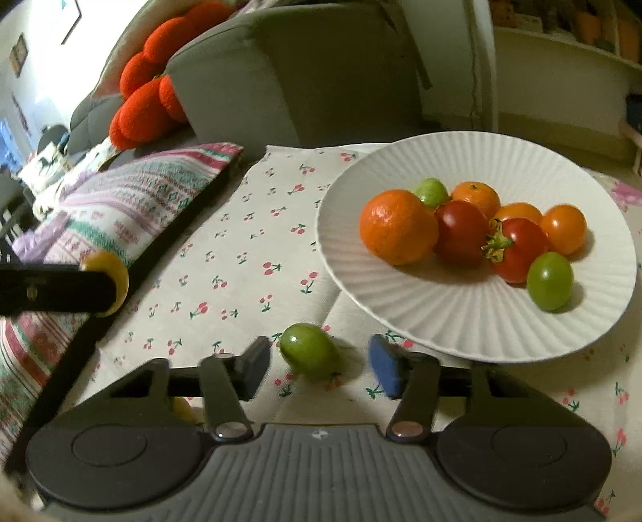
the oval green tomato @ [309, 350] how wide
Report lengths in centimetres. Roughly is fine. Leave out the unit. 3
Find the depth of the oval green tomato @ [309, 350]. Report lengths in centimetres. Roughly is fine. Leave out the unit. 15
